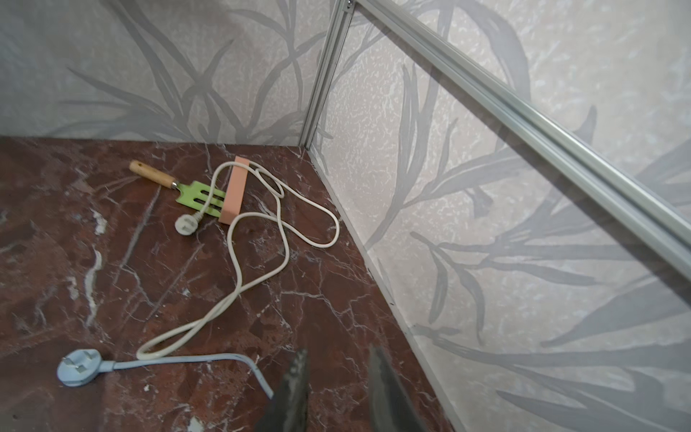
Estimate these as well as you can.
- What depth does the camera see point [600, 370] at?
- 293 mm
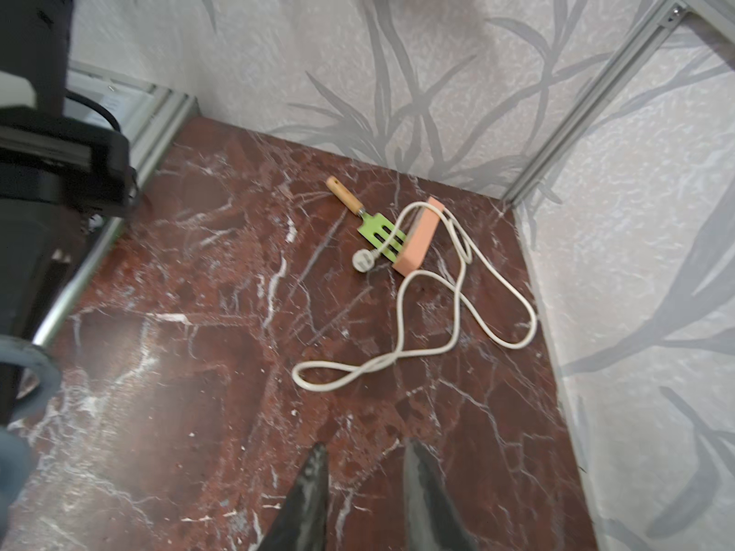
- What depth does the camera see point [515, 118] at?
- 618 mm
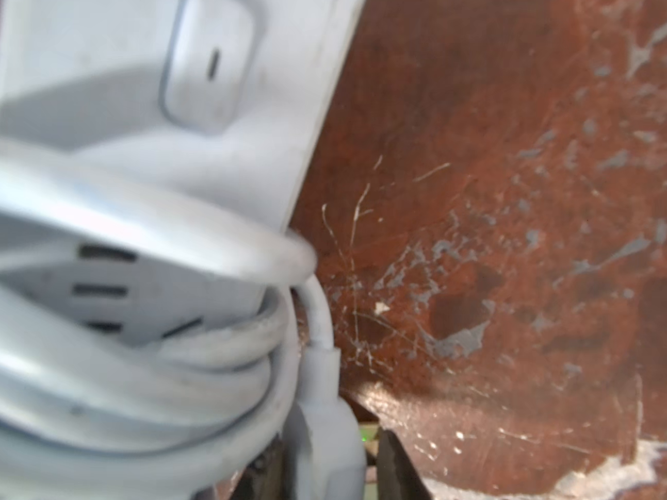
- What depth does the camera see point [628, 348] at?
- 101 mm
